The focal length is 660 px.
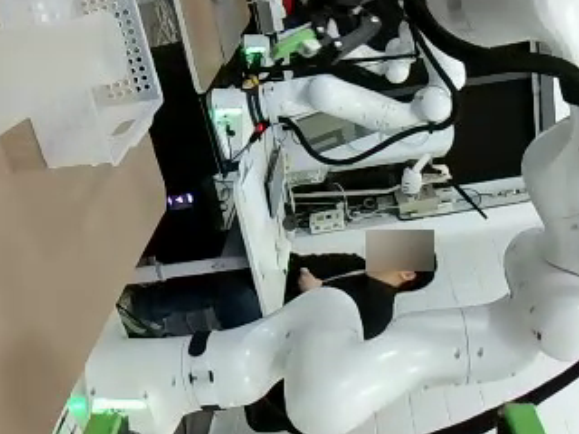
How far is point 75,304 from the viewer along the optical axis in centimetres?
63.2

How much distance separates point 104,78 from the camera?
0.399 metres

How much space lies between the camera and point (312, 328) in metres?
0.848

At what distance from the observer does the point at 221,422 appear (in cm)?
338.6

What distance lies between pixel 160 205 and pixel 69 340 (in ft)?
1.173

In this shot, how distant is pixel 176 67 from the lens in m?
2.052

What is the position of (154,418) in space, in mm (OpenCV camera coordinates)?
(-192, 283, 882)

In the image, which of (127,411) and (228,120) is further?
(228,120)

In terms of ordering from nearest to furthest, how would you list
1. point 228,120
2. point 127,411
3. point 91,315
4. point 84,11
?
1. point 91,315
2. point 84,11
3. point 127,411
4. point 228,120

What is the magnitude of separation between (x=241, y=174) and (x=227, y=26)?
611 mm

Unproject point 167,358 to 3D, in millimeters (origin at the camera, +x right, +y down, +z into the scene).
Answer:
(-169, 194, 878)

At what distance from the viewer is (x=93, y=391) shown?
874mm

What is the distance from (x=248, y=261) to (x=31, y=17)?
5.105 feet

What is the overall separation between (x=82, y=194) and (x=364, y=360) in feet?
1.286

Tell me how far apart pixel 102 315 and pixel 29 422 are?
193 mm

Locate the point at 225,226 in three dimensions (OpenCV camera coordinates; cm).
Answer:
(-27.8, 4.2, 282.0)

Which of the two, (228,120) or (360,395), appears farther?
(228,120)

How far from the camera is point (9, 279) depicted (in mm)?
524

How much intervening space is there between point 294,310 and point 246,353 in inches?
3.61

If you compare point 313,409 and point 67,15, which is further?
point 313,409

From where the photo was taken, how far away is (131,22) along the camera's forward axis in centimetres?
74.0

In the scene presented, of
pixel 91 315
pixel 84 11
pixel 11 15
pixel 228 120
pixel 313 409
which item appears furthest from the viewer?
pixel 228 120

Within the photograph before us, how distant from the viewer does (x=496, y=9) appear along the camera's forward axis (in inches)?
23.36
